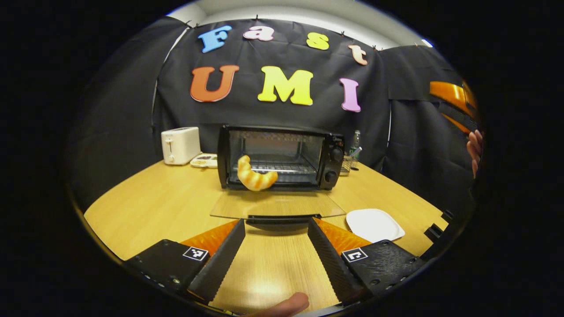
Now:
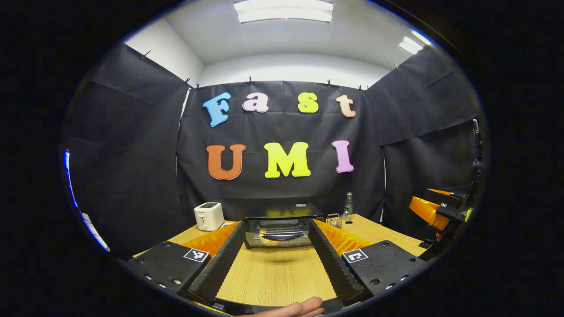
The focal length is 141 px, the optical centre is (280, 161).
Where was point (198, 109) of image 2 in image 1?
[192, 41]
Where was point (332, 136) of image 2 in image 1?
[341, 74]
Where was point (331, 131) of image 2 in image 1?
[339, 69]
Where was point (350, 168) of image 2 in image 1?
[357, 108]
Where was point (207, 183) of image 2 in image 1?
[186, 107]
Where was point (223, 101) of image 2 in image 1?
[222, 32]
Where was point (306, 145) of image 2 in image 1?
[310, 75]
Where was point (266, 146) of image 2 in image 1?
[264, 68]
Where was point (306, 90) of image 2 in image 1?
[317, 32]
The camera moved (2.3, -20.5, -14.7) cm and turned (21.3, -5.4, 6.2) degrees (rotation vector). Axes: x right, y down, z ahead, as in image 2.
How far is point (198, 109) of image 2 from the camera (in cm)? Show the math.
Match in image 1: (192, 41)
Lens distortion: too large to triangulate
Estimated depth ≈ 100.3 cm
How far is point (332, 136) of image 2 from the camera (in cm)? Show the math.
Match in image 1: (341, 74)
Lens distortion: too large to triangulate
Estimated depth ≈ 105.7 cm
